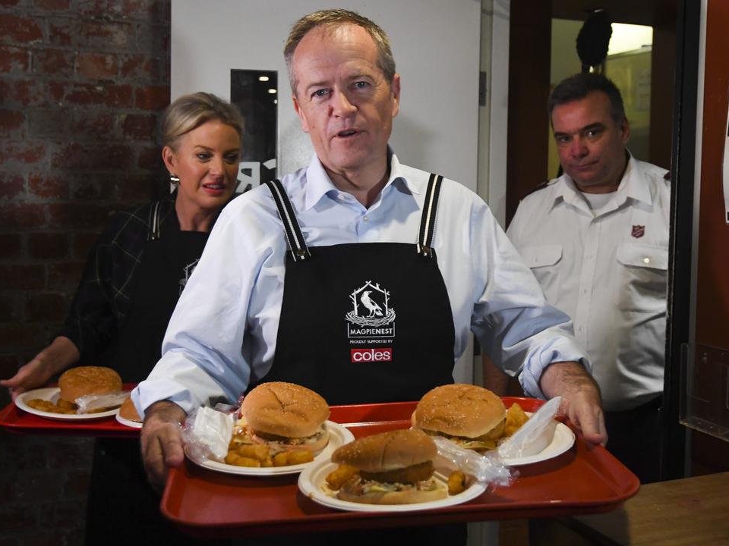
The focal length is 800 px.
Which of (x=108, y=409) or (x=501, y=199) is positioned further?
(x=501, y=199)

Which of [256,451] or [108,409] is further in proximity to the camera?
[108,409]

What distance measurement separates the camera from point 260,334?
1823 millimetres

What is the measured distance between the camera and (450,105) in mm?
2530

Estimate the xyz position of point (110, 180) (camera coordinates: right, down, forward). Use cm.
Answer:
(-77, -28, 249)

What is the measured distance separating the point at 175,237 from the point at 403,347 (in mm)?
826

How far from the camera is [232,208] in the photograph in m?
1.83

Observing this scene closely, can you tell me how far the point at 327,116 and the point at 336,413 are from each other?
71cm

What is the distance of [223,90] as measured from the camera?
91.2 inches

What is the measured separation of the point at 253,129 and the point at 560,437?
1.28 meters

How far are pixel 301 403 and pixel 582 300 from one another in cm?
132

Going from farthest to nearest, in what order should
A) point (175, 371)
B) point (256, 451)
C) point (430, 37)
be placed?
point (430, 37) > point (175, 371) > point (256, 451)

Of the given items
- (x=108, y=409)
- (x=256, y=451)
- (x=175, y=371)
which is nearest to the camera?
(x=256, y=451)

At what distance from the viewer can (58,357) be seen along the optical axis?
2.32m

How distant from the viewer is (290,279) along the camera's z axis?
70.0 inches

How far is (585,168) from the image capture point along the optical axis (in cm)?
257

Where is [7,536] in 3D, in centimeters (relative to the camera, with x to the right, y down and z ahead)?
(-116, 86, 269)

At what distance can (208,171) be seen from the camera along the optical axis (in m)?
2.29

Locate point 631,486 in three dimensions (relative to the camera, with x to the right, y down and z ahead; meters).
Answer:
(0.42, 0.34, 1.26)

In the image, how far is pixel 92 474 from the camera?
2457mm

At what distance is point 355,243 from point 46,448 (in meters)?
1.50

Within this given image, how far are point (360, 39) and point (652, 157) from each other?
1.28 m

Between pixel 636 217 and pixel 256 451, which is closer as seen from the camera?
pixel 256 451
